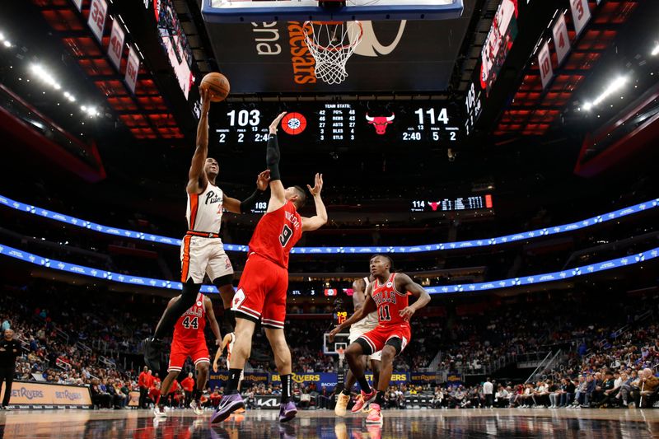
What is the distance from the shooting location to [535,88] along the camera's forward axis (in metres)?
18.8

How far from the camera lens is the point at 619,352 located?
806 inches

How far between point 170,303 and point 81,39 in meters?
12.5

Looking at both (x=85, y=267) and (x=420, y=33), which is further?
(x=85, y=267)

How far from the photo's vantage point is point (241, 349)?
13.8 ft

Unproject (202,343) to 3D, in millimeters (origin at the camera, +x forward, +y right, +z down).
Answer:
(7828, -1974, 1916)

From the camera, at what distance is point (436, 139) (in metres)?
19.0

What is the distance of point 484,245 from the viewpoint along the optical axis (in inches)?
1348

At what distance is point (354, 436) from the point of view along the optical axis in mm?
3197

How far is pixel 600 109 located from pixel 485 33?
33.6 feet

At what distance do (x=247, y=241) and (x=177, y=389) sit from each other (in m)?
20.1

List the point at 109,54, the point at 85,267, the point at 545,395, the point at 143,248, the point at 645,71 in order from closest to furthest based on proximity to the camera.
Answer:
the point at 109,54, the point at 545,395, the point at 645,71, the point at 85,267, the point at 143,248

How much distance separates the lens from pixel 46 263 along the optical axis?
26531mm

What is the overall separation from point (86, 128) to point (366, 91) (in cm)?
1692

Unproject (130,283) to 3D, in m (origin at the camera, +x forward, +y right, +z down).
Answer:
(30.45, -12.00, 3.88)

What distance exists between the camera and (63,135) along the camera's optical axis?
27.4 m

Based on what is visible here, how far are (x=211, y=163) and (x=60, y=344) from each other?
2169cm

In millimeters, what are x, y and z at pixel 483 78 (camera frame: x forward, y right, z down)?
(17328, 5302, -4835)

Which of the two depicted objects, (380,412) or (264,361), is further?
(264,361)

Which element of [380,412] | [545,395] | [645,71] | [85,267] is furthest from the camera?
[85,267]

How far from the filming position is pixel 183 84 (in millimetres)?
17484

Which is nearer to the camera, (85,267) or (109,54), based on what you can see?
(109,54)

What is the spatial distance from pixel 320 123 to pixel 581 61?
9000 mm
